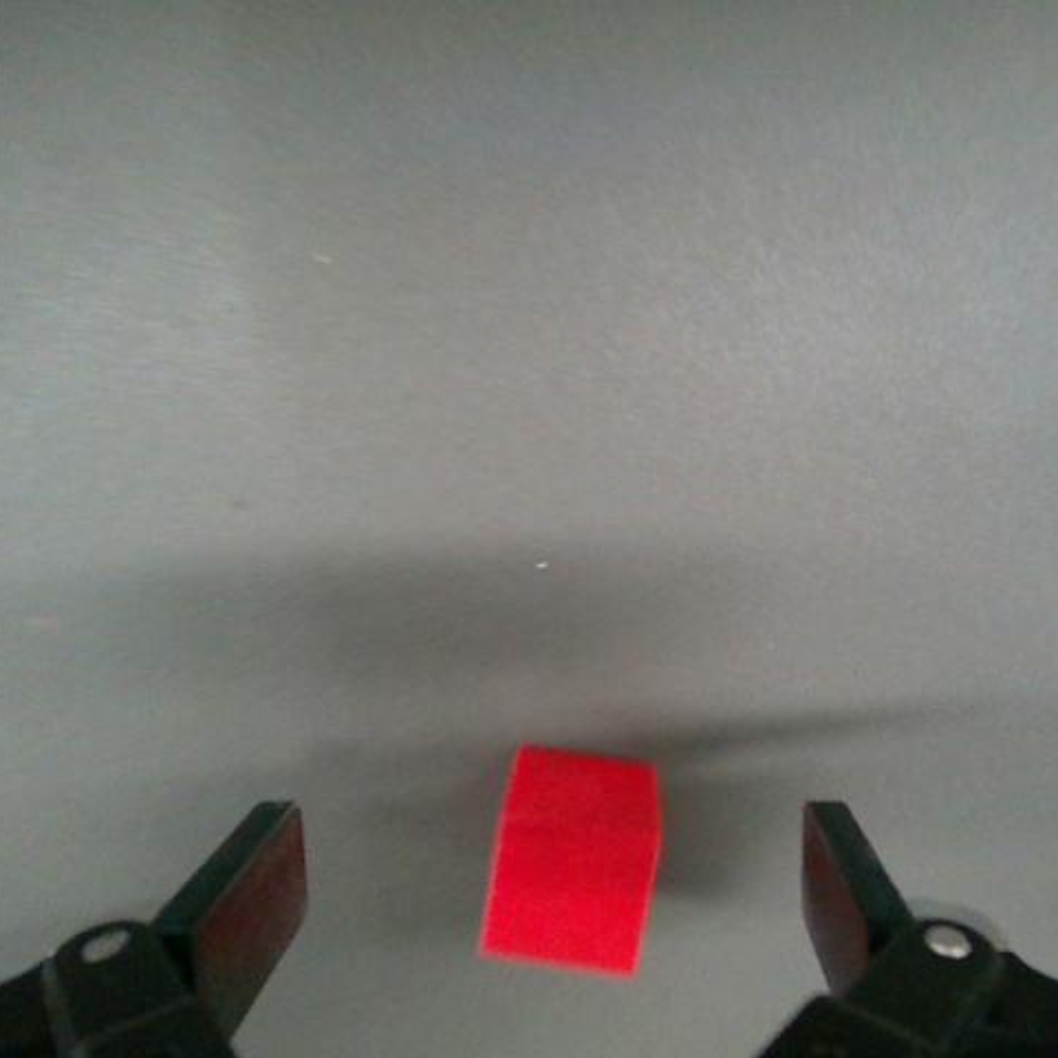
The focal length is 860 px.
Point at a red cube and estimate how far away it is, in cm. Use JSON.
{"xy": [578, 825], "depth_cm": 18.1}
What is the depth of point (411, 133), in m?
0.191
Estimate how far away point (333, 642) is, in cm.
20.9
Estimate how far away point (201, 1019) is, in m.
0.085
